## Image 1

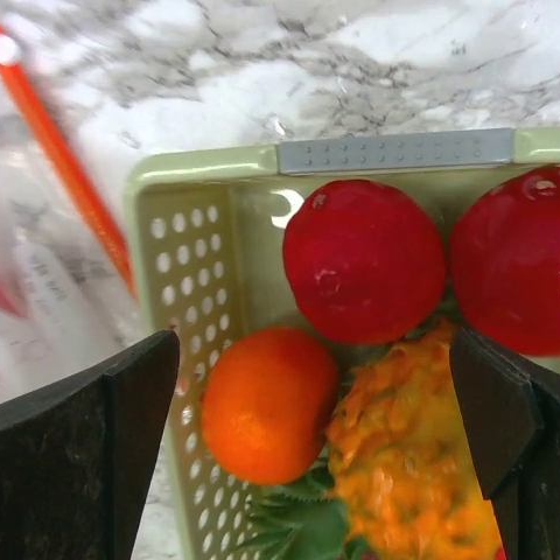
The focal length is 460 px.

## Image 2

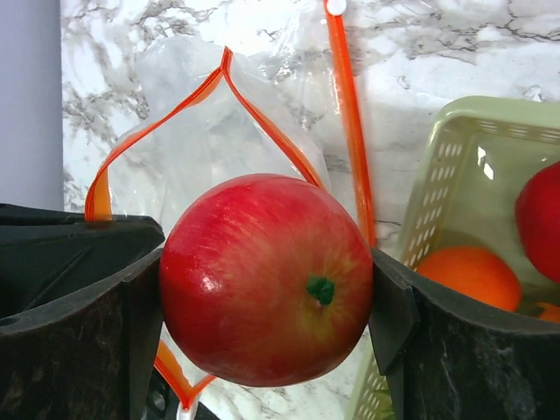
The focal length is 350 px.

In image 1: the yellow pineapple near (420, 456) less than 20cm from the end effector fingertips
yes

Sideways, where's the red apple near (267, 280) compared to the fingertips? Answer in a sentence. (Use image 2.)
Seen from the wrist camera, the red apple near (267, 280) is offset from the fingertips by 0.2cm right.

